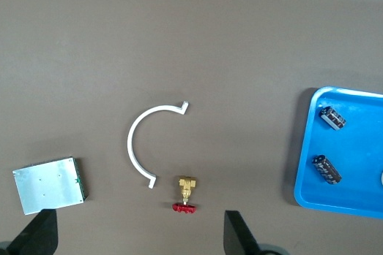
(1) how much further forward from fingertips to the small brass valve at (185,193)
(in cm)
Solution: About 42.4 cm
(2) How far in front of the tool tip does the white curved clip at (130,143) sit along the gripper's pointing direction, ignoring sideways offset (cm)?
Solution: About 43.3 cm
(3) right of the claw: the small brass valve at (185,193)? (Y/N)
Solution: Y
(4) How far should the hand move laterally to line up with the white curved clip at (130,143) (cm)?
Solution: Left: 4.9 cm
